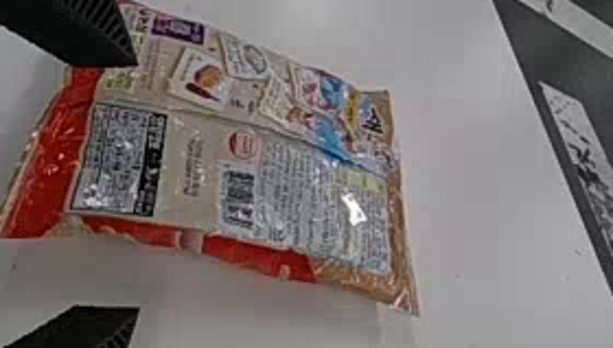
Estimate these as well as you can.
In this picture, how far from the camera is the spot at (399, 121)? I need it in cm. ~42.3 centimetres
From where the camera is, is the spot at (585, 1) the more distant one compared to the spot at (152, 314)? yes
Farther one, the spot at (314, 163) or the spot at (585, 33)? the spot at (585, 33)
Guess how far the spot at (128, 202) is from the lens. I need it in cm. ~21.5 centimetres
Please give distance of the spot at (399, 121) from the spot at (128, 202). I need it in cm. ~27.1 centimetres
